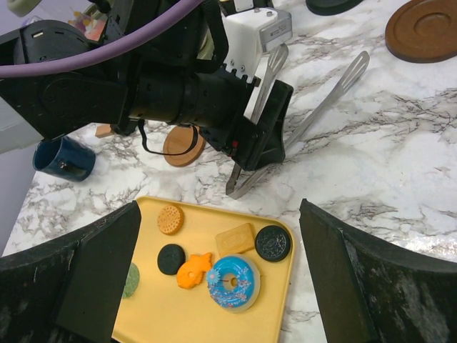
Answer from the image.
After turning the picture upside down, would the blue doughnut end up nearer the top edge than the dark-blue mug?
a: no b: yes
b
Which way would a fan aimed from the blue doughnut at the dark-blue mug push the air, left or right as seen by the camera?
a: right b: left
b
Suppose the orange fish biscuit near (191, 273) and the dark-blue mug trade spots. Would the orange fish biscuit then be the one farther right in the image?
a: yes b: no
b
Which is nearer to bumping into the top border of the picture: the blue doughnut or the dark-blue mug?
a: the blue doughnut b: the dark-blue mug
b
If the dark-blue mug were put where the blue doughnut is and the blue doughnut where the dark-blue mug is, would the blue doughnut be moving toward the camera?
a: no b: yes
a
